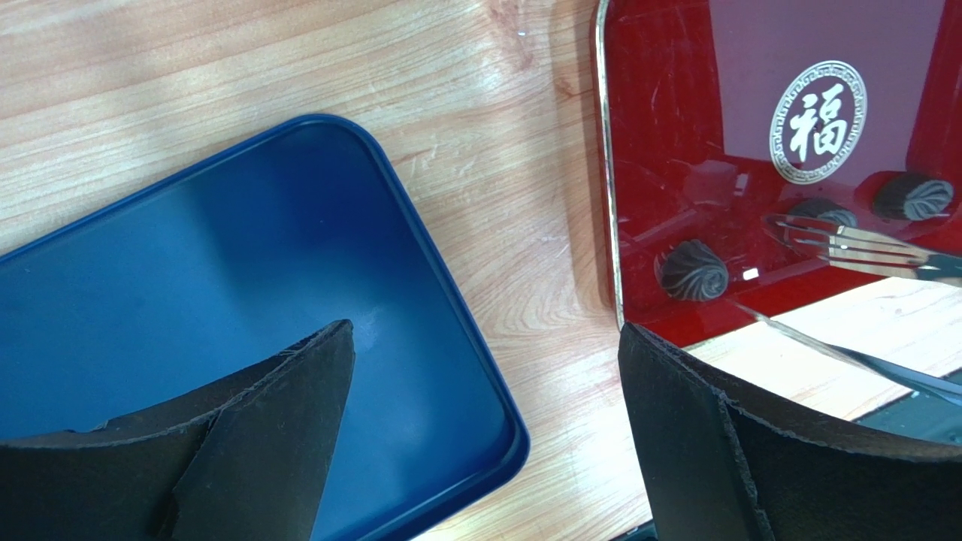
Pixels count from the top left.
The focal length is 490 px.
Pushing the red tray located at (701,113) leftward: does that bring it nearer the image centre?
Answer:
yes
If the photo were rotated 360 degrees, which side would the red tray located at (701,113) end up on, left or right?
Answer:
right
